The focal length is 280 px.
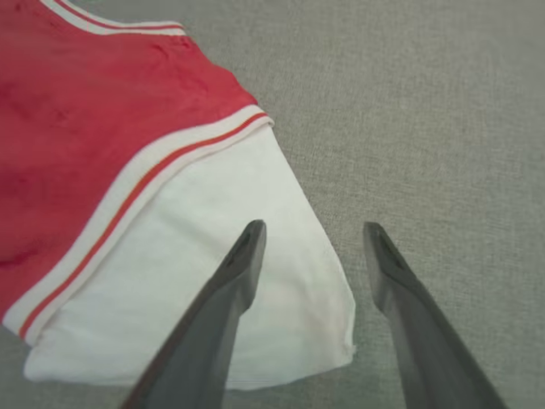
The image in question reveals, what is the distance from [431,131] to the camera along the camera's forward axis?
0.156 meters

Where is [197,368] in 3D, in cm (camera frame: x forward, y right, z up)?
(6.4, -1.7, -3.7)

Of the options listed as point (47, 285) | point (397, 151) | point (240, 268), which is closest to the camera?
point (240, 268)

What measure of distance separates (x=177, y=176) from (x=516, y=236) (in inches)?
6.97

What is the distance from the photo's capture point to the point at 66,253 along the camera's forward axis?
12.9cm

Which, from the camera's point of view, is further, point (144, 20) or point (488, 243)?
point (144, 20)

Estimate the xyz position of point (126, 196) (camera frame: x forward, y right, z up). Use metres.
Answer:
(0.134, -0.066, 0.003)

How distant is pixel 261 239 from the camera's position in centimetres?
10.2

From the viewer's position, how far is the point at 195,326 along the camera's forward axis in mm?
69

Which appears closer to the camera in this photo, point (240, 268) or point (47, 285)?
point (240, 268)

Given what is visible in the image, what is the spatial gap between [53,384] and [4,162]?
102 millimetres

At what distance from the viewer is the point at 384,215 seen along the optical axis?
0.457ft

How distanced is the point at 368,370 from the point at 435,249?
2.61 inches

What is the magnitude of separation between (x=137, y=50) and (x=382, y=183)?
0.531 ft

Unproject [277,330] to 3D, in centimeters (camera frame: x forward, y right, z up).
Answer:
(12.2, 0.2, -5.5)

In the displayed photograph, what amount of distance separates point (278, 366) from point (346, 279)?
4.8 centimetres

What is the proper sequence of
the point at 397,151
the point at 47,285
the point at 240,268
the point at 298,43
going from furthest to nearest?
the point at 298,43
the point at 397,151
the point at 47,285
the point at 240,268

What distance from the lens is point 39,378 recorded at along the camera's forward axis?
0.395 feet

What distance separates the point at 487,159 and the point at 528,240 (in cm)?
5.0

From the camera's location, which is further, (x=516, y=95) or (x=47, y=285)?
(x=516, y=95)

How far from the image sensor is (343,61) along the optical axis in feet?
0.581

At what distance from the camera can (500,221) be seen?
0.445 ft

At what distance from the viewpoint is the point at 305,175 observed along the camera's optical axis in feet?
0.486
